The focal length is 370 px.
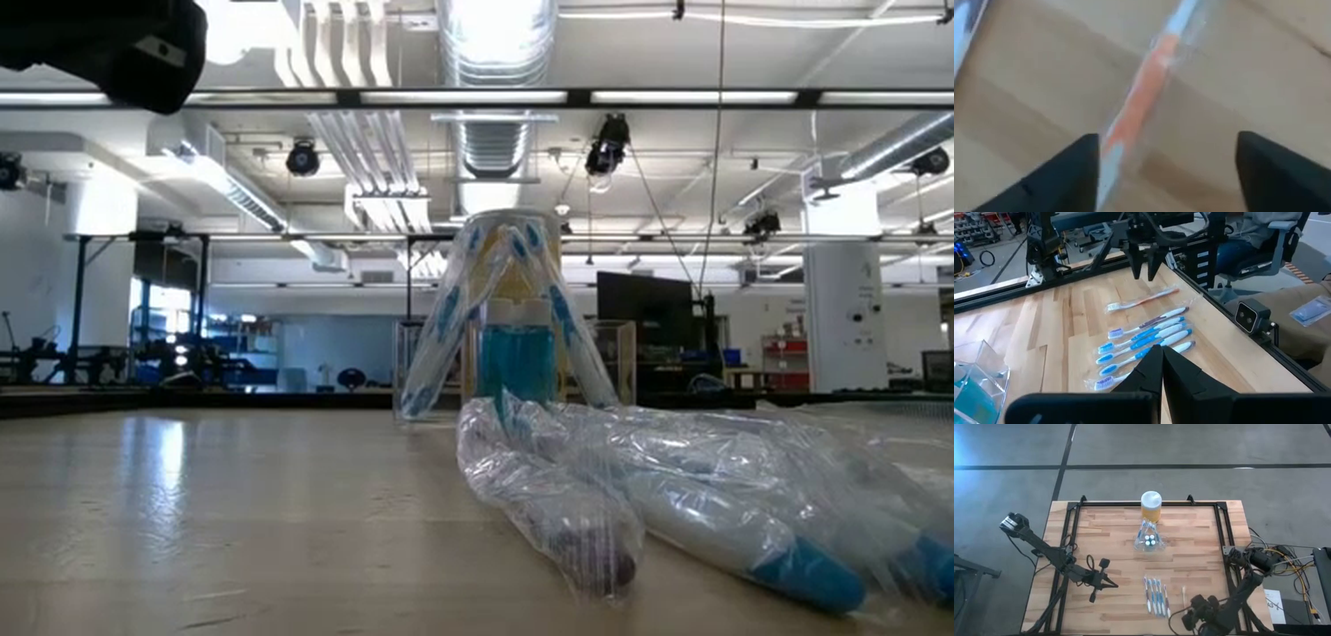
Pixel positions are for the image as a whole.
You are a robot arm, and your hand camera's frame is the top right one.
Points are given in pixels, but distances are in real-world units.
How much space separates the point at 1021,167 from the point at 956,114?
0.040 meters

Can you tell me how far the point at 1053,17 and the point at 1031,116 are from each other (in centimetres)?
4.6

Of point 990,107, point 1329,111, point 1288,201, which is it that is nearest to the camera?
point 1288,201

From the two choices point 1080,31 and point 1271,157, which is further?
point 1080,31

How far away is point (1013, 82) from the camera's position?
17.0cm

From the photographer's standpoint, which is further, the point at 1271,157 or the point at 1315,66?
the point at 1315,66

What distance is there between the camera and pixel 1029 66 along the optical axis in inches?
6.65

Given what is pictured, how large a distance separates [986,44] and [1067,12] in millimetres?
42

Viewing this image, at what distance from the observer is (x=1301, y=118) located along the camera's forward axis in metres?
0.152

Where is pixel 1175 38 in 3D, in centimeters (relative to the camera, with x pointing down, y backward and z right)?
(-2.9, -15.8, 1.4)

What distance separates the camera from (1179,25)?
6.20 inches

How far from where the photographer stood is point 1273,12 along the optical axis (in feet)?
0.504

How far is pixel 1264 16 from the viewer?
154 millimetres

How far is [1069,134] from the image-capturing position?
16.6cm

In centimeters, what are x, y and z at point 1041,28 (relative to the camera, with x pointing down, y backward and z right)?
(-3.6, -16.8, -4.7)

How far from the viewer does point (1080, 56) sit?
0.544 ft

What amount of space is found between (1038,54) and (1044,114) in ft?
0.092
